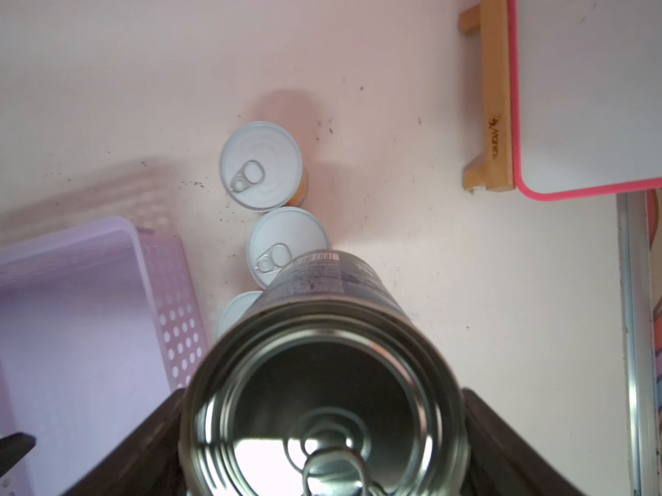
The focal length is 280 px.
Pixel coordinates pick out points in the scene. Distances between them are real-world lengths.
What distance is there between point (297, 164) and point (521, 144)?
7.64 inches

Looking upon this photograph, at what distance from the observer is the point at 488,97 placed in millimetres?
249

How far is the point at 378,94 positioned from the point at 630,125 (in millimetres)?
206

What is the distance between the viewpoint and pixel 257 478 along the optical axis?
84mm

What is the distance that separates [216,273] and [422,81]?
0.301 metres

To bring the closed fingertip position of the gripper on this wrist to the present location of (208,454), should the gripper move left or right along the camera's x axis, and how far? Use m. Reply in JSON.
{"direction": "left", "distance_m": 0.036}

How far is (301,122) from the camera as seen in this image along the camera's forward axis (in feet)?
1.010

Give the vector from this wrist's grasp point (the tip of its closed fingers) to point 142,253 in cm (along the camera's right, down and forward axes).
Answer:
(-15.9, -4.6, 13.8)

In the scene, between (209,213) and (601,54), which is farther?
(209,213)

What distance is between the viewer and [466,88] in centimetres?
30.3

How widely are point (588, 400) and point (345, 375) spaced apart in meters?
0.369

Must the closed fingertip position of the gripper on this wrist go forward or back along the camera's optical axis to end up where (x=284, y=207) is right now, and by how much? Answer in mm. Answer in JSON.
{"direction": "forward", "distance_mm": 153}

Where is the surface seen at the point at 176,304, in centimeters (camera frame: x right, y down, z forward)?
(-15.2, 5.2, 27.2)

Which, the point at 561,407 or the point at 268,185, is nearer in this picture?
the point at 268,185

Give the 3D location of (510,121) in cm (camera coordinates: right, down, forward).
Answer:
(15.6, -10.2, 24.2)

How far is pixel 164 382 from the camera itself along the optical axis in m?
0.311

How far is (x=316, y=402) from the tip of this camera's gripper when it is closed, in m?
0.012

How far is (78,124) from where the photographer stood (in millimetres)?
315

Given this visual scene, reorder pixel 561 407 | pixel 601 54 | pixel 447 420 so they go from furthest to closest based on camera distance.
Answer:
1. pixel 561 407
2. pixel 601 54
3. pixel 447 420

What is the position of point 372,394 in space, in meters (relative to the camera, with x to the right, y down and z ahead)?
(0.013, 0.042, 0.085)

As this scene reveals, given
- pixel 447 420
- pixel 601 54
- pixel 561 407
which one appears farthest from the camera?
pixel 561 407

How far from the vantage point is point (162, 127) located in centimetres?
31.2

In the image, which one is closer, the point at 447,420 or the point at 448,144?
the point at 447,420

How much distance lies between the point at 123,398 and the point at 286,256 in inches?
10.05

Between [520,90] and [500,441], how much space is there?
0.263 m

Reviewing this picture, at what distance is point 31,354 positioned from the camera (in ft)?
1.036

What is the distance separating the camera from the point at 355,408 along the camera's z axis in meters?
0.085
